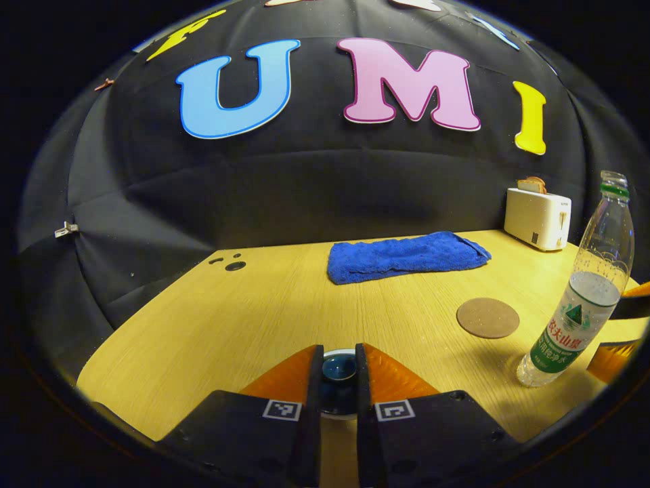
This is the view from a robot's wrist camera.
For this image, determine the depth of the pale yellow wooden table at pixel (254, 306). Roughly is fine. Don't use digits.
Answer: thirty-three centimetres
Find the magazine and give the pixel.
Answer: no magazine in this image
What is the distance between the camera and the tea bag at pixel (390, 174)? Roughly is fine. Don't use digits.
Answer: not visible
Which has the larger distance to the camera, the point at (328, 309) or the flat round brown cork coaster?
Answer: the point at (328, 309)
